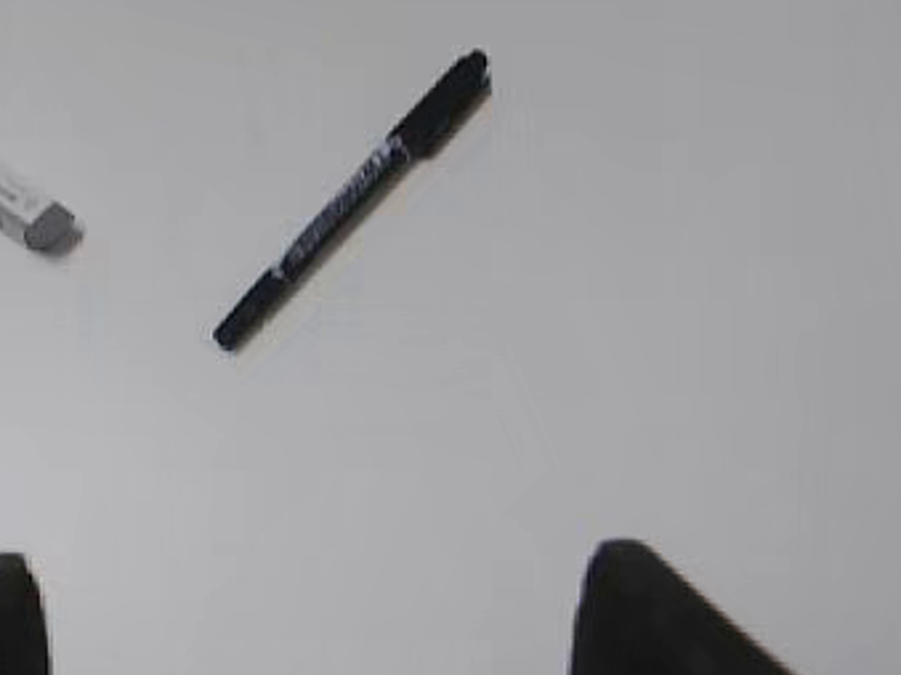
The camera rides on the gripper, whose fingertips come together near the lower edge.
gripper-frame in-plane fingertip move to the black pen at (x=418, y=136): right 3.9 cm and down 2.9 cm
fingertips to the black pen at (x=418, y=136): 31.8 cm
